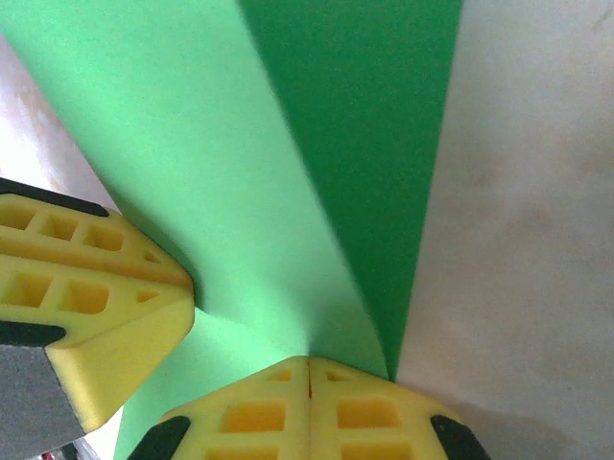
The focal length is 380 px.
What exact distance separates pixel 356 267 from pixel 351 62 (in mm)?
37

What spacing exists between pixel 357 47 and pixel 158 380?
6.15 inches

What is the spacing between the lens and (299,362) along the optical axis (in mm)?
85

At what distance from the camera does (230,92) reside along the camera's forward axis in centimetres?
8.0

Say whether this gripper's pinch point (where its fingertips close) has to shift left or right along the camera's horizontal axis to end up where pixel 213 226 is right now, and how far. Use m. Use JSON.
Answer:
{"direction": "left", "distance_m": 0.025}

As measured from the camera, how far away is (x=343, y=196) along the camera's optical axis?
0.233 feet

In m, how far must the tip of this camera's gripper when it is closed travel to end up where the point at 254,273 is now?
0.029

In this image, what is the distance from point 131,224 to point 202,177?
40mm

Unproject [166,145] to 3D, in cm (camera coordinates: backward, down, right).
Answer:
(-10.1, -2.4, -3.8)

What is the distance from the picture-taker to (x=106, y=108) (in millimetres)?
109

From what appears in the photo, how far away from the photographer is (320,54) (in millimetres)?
64

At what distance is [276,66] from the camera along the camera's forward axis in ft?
0.232

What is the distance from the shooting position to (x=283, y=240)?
0.085 metres

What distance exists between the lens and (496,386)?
63 mm

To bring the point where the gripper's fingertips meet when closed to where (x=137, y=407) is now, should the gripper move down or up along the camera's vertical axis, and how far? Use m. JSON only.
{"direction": "down", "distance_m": 0.055}

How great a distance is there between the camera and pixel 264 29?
0.227 ft

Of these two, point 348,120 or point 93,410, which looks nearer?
point 348,120

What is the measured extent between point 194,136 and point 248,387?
0.059 metres

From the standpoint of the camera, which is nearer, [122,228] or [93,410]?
[93,410]

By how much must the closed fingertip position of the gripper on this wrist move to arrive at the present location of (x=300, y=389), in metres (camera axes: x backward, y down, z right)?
(0.020, -0.005, -0.002)

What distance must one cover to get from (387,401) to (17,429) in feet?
0.291

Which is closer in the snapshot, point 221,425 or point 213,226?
point 221,425

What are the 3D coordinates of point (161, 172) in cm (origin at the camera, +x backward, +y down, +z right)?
(-10.7, -1.7, -4.1)

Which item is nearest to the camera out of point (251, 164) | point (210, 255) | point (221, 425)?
point (221, 425)

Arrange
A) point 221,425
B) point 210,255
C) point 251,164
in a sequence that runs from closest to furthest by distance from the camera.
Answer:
point 221,425 → point 251,164 → point 210,255

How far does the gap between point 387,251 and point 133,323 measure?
2.55 inches

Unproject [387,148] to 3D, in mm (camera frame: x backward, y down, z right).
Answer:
(-63, -14, 13)
